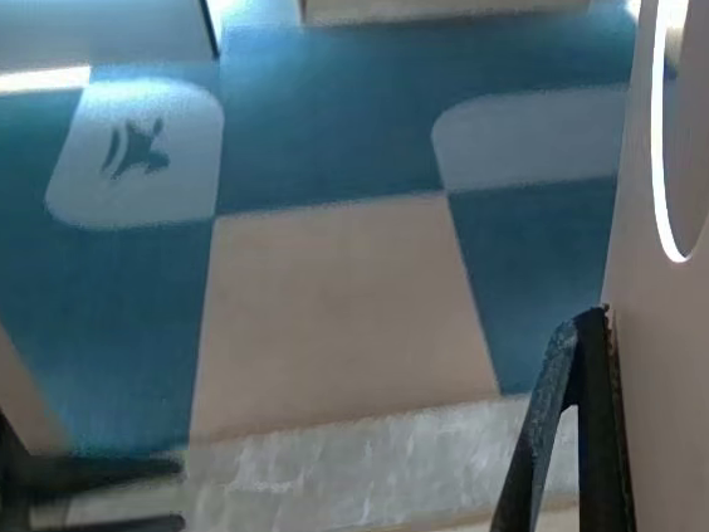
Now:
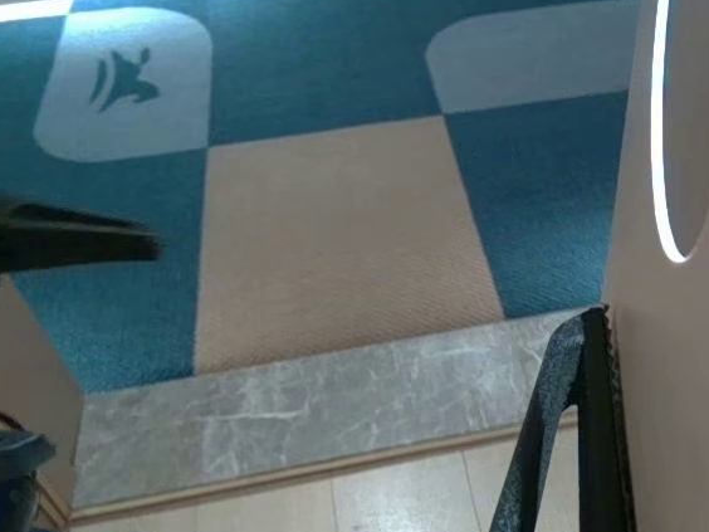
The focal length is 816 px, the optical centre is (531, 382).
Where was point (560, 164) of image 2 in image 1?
[558, 243]
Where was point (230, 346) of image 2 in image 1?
[227, 416]
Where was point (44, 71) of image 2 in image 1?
[59, 139]
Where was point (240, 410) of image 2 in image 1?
[234, 482]
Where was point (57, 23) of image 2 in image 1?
[74, 93]
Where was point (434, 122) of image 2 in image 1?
[437, 199]
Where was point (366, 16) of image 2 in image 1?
[374, 95]
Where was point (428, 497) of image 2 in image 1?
out of view
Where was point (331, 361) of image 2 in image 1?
[327, 434]
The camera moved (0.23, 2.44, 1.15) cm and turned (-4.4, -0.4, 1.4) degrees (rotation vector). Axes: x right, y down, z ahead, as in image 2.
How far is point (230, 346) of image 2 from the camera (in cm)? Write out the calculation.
Same point in image 1: (227, 416)
Lens distortion: small
Without the rotation = (227, 416) rotated by (4.4, 0.4, -1.4) degrees = (234, 361)
Shift in y = 361 − 346 = 15 px
Pixels from centre = 361 − 382 = -21 px
Depth = (focal length × move down − pixels from centre × move ahead) / shift = (816 × 2.44 − (-21) × 1.15) / 15 = (1991.04 − (-24.15)) / 15 = 2015.19 / 15 = 134.3 cm
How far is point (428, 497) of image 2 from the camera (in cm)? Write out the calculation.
Same point in image 1: out of view, so can't triangulate
Estimated depth ≈ 117.3 cm
